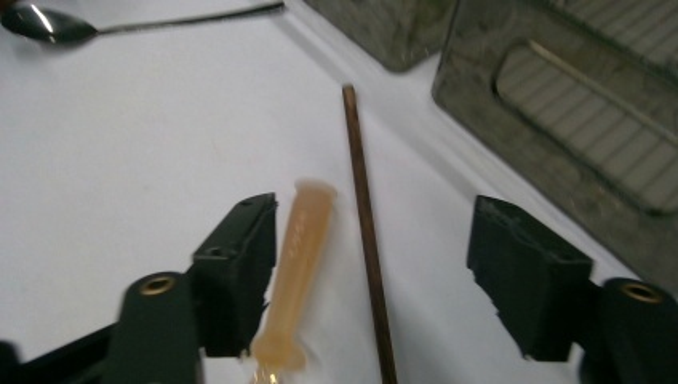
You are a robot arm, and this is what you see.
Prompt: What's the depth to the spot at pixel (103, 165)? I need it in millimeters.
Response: 191 millimeters

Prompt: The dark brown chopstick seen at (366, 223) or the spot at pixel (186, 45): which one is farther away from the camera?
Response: the spot at pixel (186, 45)

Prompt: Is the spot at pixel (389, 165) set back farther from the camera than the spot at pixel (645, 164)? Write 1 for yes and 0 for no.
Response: 1

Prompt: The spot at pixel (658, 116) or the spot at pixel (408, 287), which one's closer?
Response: the spot at pixel (658, 116)

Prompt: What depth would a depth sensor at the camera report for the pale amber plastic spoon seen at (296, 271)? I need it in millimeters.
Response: 145 millimeters

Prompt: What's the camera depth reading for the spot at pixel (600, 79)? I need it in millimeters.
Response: 117 millimeters

